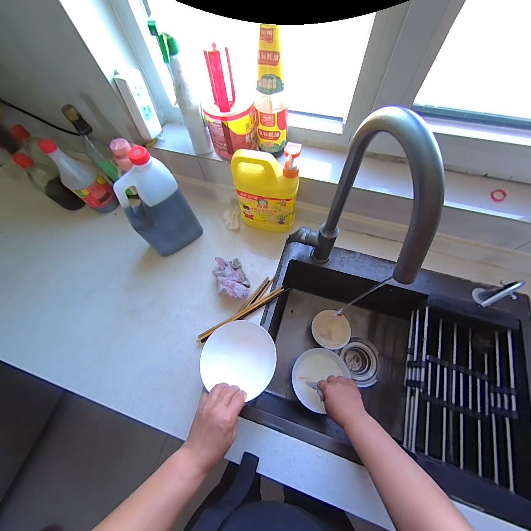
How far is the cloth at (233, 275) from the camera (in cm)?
55.2
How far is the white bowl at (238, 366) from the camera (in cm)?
44.3
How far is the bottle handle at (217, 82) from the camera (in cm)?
40.2
